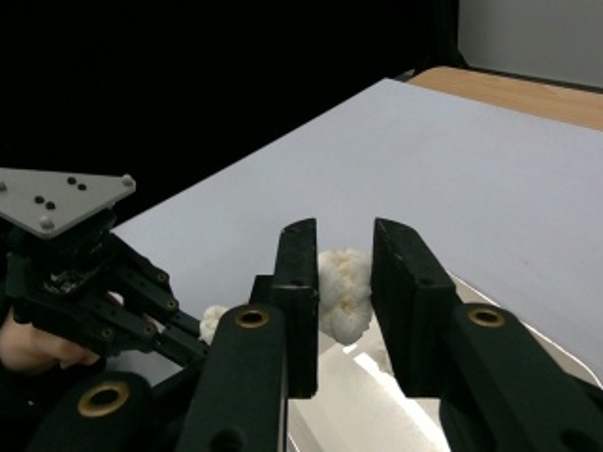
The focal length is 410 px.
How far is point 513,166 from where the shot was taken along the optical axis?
14.69 inches

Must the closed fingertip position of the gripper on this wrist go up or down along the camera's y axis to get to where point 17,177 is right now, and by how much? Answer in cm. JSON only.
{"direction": "up", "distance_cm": 3.0}

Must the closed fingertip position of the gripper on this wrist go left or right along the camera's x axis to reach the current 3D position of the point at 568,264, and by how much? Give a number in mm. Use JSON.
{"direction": "right", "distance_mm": 174}

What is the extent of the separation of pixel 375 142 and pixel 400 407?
0.323 meters

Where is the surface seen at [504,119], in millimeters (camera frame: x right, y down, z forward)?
(219, -115, 435)

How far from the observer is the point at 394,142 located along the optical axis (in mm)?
472

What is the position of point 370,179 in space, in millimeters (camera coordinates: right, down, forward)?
(73, -49, 431)

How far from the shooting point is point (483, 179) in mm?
372

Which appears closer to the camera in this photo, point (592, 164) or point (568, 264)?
point (568, 264)

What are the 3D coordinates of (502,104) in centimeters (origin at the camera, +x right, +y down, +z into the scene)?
(24.2, -14.6, 48.4)

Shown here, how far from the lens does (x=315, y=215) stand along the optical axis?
0.414 m

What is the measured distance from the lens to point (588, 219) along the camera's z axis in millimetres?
301

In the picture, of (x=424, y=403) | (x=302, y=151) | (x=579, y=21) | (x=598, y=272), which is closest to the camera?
(x=424, y=403)

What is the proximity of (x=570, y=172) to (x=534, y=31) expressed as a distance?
1.043 meters

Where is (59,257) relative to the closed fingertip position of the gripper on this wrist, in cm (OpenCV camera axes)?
(-14.1, 1.0, 10.9)

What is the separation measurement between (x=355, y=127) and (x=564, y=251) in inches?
12.09

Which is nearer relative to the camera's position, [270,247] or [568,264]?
[568,264]

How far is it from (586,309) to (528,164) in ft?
0.535

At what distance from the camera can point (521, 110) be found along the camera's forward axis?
463 millimetres

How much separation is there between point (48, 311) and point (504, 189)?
35.1 cm

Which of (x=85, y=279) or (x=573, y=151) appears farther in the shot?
(x=573, y=151)

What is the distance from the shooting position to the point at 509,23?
1168mm

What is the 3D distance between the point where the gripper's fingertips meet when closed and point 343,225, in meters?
0.279

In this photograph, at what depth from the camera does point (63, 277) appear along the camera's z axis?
0.770 ft

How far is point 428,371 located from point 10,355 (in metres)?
0.285

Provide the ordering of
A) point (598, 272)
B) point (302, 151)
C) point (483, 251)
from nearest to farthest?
point (598, 272) → point (483, 251) → point (302, 151)

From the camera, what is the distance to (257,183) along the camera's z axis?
501 millimetres
